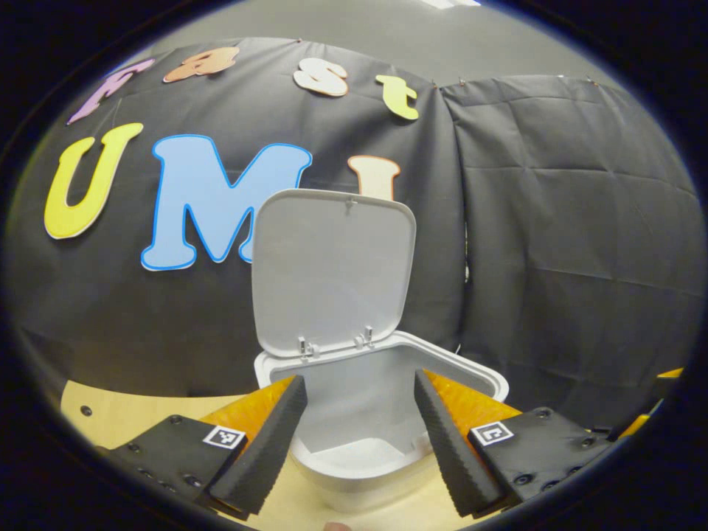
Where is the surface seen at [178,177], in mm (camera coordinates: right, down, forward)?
(-357, -206, 350)

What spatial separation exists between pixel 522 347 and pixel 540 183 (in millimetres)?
627

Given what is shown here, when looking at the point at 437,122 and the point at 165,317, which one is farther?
the point at 437,122

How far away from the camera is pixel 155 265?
1.154 feet

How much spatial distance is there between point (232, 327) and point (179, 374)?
0.211 metres

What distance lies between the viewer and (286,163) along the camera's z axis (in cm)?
47.5

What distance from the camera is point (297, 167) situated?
0.492 metres

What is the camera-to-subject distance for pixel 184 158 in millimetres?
348

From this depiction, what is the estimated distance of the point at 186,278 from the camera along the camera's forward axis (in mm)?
391

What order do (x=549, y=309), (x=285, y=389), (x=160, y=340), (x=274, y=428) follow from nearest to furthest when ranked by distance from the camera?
(x=274, y=428)
(x=285, y=389)
(x=160, y=340)
(x=549, y=309)

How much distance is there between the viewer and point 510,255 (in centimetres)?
64.2

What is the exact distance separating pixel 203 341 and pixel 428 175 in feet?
2.640

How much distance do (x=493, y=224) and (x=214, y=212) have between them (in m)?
0.784

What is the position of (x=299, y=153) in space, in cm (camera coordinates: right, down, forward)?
(-12.9, -29.8, 48.8)

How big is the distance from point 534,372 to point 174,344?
1.093 m

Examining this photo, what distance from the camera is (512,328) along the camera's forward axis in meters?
0.647

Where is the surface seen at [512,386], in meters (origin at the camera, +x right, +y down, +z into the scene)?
(0.602, 0.513, 0.632)

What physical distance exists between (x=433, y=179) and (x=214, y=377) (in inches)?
34.53

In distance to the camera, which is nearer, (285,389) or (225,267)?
(285,389)

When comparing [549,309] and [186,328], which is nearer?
[186,328]

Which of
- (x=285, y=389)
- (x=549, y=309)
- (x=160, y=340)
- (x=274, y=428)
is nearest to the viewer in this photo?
(x=274, y=428)

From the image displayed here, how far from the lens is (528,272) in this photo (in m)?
0.606

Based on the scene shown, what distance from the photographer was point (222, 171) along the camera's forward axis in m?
0.402
